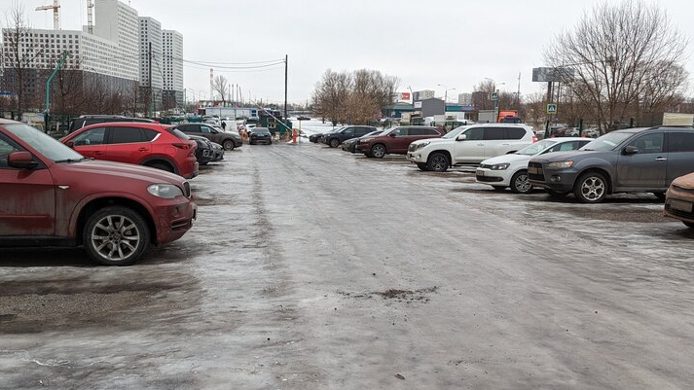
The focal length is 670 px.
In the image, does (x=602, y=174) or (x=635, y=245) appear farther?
(x=602, y=174)

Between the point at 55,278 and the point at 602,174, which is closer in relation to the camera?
the point at 55,278

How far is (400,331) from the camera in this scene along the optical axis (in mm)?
5352

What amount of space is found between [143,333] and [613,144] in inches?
517

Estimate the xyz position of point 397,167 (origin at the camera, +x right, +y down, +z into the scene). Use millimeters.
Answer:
(2150, -1158, 29042)

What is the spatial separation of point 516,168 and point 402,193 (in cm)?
321

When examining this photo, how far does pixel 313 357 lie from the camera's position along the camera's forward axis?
4677mm

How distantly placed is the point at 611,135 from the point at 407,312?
39.1 feet

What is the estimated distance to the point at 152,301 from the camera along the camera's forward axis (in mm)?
6173

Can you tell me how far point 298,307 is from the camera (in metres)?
5.99

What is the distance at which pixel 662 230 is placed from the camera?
1153 cm

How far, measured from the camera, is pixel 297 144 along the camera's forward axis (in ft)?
182

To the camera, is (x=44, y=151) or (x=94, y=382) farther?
(x=44, y=151)

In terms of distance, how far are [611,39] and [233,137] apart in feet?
73.5

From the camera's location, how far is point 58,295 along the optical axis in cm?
637

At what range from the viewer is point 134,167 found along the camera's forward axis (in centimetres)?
821

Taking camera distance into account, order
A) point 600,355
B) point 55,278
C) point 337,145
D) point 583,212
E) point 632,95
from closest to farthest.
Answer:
point 600,355, point 55,278, point 583,212, point 632,95, point 337,145

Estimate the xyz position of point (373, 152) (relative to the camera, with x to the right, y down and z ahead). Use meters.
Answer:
(1.40, -2.30, 36.58)

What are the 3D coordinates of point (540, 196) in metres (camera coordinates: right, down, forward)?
(4.87, 0.06, 17.28)

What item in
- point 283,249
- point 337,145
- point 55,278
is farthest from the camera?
point 337,145

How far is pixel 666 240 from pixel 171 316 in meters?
7.97

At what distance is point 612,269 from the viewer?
26.6 ft

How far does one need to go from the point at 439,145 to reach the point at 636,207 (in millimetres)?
12284
